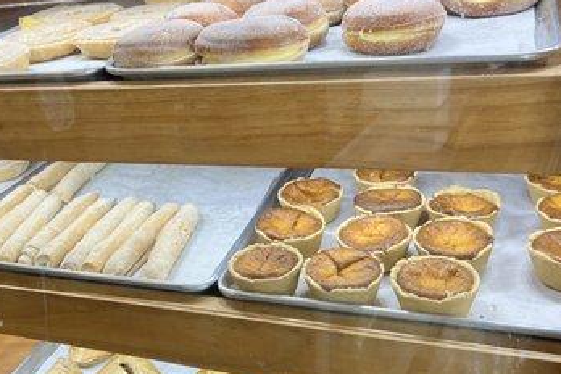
Which object lies further away from the lens, the spot at 26,195 or the metal baking tray at 445,50?
spot at 26,195
From where the camera stands, is the spot at 436,118 or the spot at 263,307 closer?
spot at 436,118
What distance is there between the round pastry at 253,41 and the metal baking tray at 445,50 in millimeters? Just the number.
182
For this image, determine the depth of the round pastry at 253,41. In millimeters, please. Just the number.
1092
Depth of the spot at 136,328 from the viewer in millimeters? Just the number.
1216
Distance, the spot at 26,195 to the spot at 436,118 in millimeters? Just the number.
722
